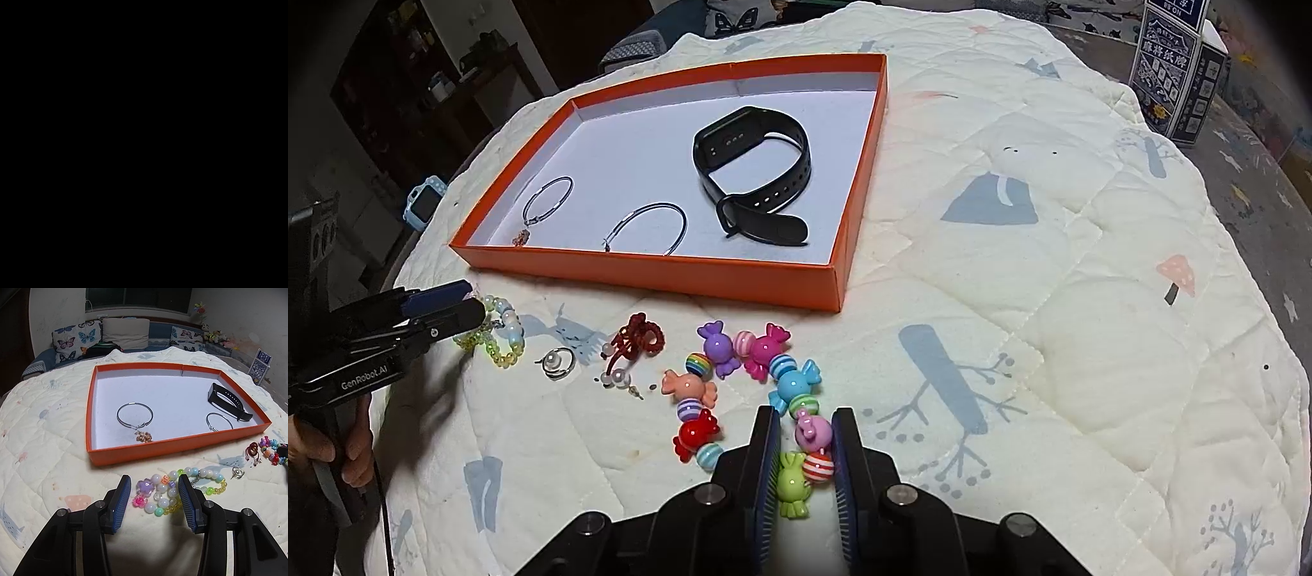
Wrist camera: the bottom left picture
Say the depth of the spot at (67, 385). 23.8 cm
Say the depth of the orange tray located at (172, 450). 14.2 cm
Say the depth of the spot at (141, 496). 11.3 cm
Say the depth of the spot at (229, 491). 11.9 cm
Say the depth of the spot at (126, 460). 13.5 cm
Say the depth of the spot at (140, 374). 25.9 cm
